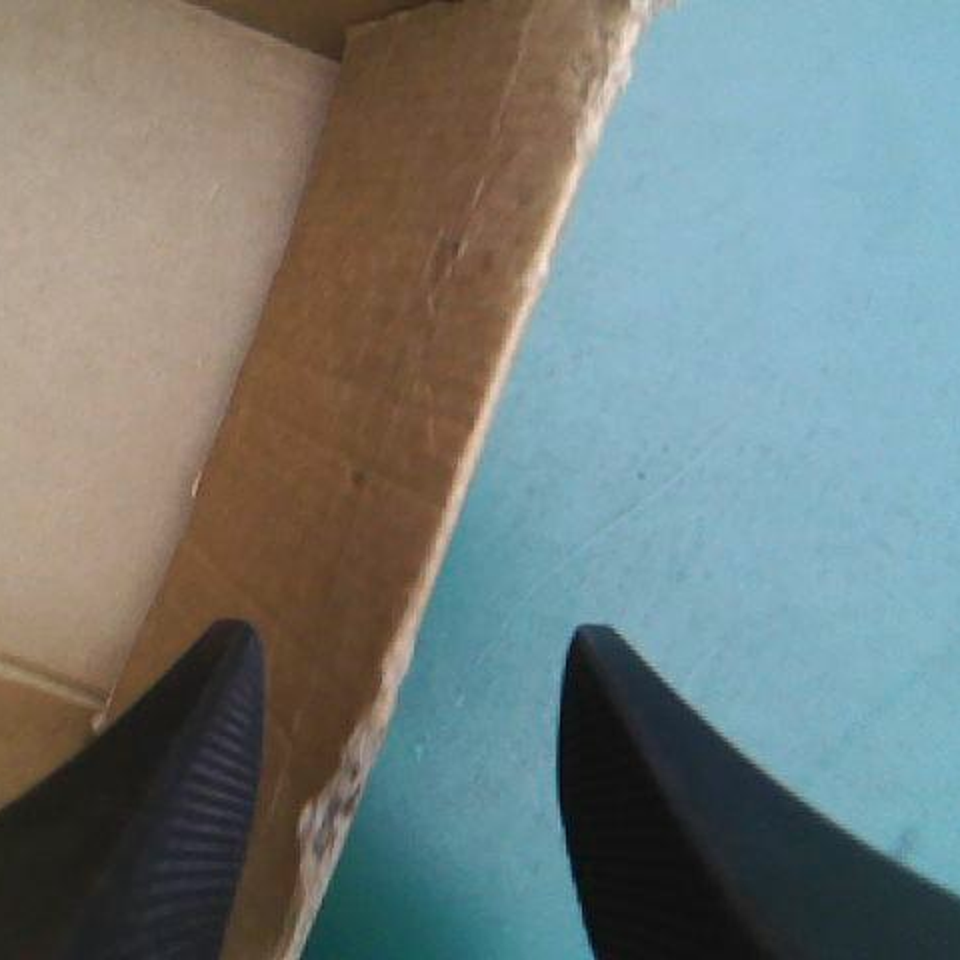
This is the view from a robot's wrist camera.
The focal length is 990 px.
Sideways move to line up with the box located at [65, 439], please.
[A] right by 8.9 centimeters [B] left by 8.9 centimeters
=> [B] left by 8.9 centimeters
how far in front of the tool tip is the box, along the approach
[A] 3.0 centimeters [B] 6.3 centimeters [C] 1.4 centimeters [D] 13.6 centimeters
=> [D] 13.6 centimeters
